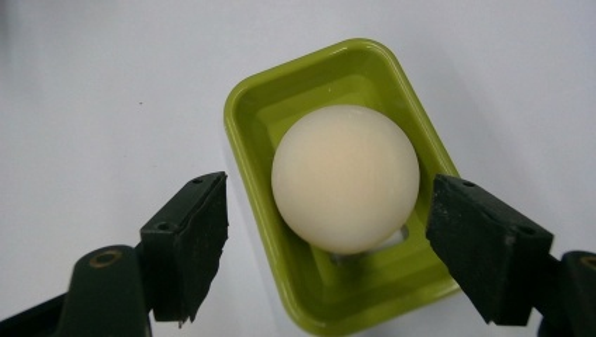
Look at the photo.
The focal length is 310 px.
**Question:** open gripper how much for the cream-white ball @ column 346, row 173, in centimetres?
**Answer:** 6.4 cm

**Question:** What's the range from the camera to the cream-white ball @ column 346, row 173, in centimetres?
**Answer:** 12.4 cm

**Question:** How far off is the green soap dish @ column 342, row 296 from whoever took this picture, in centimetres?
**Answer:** 14.1 cm

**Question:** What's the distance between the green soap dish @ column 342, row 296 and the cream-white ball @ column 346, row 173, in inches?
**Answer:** 2.4 in

